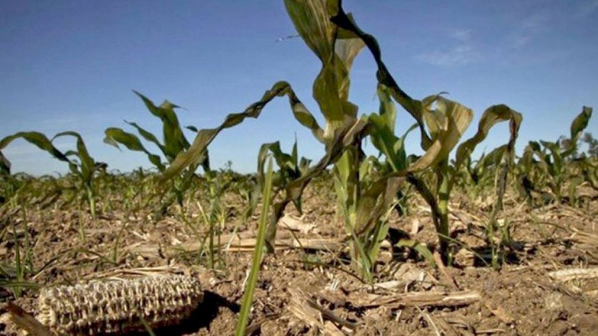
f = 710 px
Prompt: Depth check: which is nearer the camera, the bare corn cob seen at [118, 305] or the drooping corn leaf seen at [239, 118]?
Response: The bare corn cob sits closer.

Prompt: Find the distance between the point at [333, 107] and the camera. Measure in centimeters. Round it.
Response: It's roughly 87 centimeters from the lens.

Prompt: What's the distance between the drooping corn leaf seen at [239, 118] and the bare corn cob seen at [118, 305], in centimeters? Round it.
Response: Around 27 centimeters.

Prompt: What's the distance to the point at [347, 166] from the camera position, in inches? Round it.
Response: About 36 inches from the camera.

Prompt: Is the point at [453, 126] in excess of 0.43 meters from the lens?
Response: Yes.

